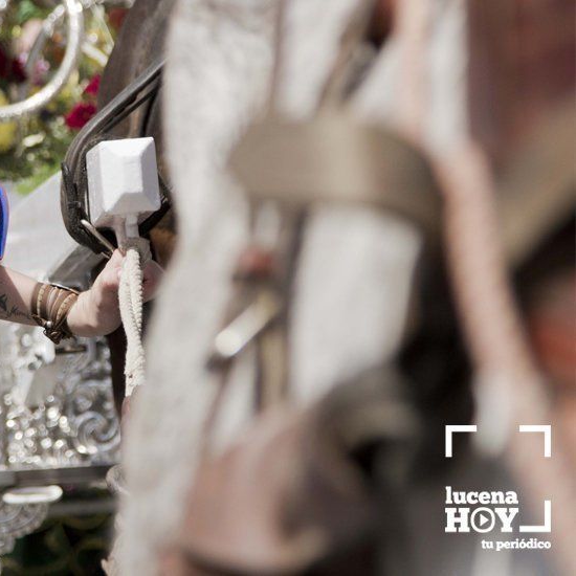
<question>How far away from the viewer does the white rope at [132, 311] sit (m)?</question>
<answer>About 1.4 metres.</answer>
<question>How far from the white rope at [132, 311] is the gold bracelet at [52, 310] (m)?</question>
<answer>About 0.3 metres.</answer>
<question>Does a 0.12 metres opening suffice to grasp the gold bracelet at [52, 310] across its width?</question>
<answer>Yes.</answer>
